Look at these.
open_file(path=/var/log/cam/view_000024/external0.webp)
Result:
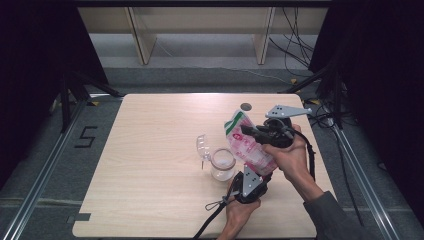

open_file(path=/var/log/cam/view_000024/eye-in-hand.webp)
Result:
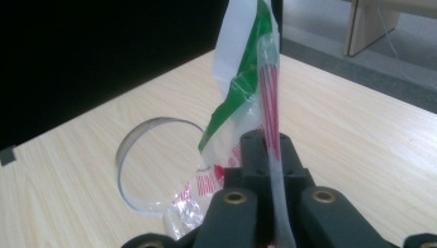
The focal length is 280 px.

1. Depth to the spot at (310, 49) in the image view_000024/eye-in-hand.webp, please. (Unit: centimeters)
171.9
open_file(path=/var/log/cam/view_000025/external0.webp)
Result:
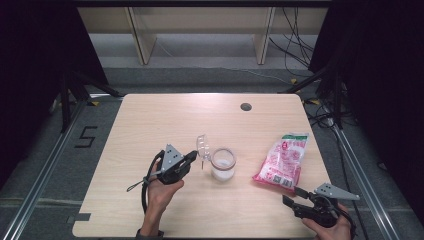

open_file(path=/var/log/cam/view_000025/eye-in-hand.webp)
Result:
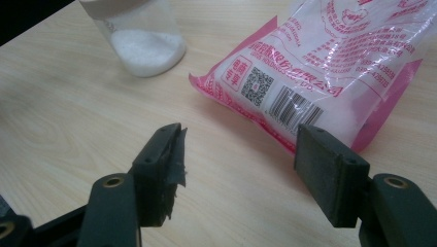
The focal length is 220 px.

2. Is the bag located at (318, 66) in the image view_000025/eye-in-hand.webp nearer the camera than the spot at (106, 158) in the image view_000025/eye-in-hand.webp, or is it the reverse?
bag located at (318, 66) in the image view_000025/eye-in-hand.webp
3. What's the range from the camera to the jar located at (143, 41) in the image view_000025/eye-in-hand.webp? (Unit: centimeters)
23.2
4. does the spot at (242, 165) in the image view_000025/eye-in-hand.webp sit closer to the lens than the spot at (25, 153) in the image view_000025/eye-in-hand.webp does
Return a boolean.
true
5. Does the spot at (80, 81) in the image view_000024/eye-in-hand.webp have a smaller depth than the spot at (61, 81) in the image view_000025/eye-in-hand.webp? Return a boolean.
false
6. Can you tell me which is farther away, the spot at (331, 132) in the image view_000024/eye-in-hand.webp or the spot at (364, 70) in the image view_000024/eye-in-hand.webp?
spot at (364, 70) in the image view_000024/eye-in-hand.webp
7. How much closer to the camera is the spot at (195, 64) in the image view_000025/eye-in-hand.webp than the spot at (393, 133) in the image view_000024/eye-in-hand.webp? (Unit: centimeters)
12.6
